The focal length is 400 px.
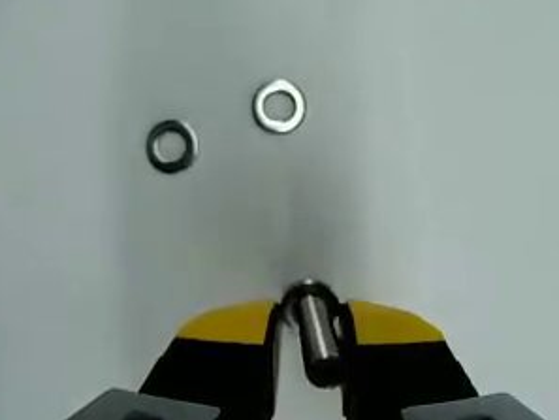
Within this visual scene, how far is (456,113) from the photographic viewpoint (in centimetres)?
13.8

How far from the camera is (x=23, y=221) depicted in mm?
140

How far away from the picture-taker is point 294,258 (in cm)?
14.0

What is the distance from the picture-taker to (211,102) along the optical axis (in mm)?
138

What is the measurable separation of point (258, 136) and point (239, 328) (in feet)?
0.228

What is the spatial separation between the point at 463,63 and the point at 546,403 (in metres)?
0.165

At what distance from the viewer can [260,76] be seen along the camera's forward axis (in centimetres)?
13.7

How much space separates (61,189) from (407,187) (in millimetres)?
131

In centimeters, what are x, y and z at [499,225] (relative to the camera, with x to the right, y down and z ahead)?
(8.5, 0.9, 14.0)

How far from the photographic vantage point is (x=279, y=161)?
0.139 m

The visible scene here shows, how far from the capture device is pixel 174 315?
0.141 meters

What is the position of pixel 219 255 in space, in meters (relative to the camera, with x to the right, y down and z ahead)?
(-0.021, 0.016, 0.140)

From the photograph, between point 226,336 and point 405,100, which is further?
point 405,100

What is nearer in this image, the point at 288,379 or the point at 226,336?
the point at 226,336

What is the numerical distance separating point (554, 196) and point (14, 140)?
22.7cm

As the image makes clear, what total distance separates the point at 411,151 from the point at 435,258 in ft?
0.135

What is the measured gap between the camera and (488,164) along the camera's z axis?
13.9 cm

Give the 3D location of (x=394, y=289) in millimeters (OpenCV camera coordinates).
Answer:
(41, 30, 141)

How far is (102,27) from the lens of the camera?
0.136m

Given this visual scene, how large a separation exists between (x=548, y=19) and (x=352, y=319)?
0.510ft
